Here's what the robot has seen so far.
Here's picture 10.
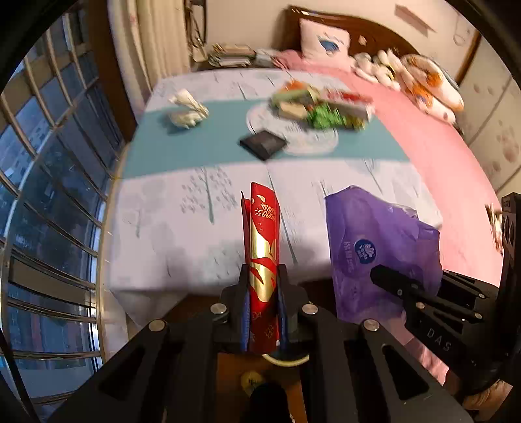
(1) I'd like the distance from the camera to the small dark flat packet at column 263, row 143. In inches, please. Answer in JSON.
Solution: {"estimate_in": 13.1}
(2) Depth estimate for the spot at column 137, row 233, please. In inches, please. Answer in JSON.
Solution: {"estimate_in": 10.0}
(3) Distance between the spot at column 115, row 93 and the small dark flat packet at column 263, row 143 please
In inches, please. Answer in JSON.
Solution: {"estimate_in": 28.4}
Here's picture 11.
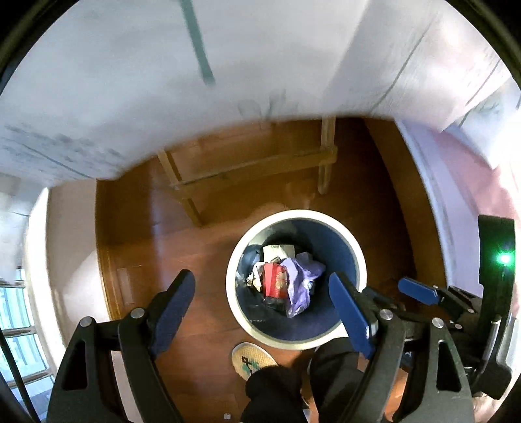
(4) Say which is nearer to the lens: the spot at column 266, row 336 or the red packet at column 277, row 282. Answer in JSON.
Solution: {"estimate": "spot at column 266, row 336"}
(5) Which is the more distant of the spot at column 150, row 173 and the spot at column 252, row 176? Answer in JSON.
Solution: {"estimate": "spot at column 150, row 173"}
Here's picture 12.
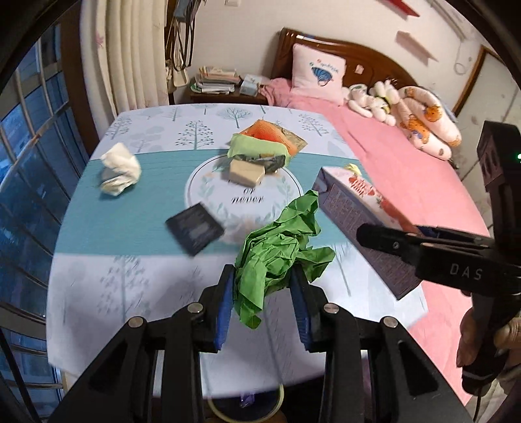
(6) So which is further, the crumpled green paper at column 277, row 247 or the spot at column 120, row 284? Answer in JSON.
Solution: {"estimate": "spot at column 120, row 284"}
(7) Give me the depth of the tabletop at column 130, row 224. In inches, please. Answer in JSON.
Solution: {"estimate_in": 10.1}
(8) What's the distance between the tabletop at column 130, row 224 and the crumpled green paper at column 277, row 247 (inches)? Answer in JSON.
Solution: {"estimate_in": 9.5}
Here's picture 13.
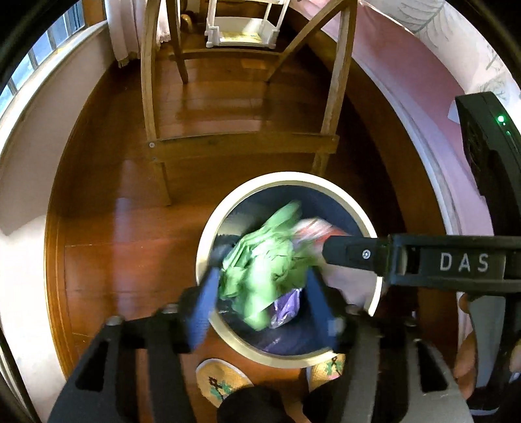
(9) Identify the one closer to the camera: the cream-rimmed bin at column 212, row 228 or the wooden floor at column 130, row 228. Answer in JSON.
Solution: {"estimate": "cream-rimmed bin"}
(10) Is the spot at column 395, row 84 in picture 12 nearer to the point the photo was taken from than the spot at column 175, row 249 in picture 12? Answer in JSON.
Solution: {"estimate": false}
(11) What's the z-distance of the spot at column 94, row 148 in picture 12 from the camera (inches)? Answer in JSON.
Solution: {"estimate_in": 22.9}
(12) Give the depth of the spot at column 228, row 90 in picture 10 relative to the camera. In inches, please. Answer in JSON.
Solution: {"estimate_in": 17.6}
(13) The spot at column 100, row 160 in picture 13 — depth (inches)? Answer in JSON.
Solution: {"estimate_in": 16.3}
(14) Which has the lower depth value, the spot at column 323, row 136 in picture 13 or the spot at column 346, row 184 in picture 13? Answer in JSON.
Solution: {"estimate": "spot at column 323, row 136 in picture 13"}
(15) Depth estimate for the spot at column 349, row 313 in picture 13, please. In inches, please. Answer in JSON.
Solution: {"estimate_in": 3.1}
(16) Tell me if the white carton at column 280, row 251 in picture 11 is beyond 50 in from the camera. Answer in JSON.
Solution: {"estimate": false}
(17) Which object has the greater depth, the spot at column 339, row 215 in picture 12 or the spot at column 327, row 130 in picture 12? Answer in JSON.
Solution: {"estimate": "spot at column 327, row 130 in picture 12"}
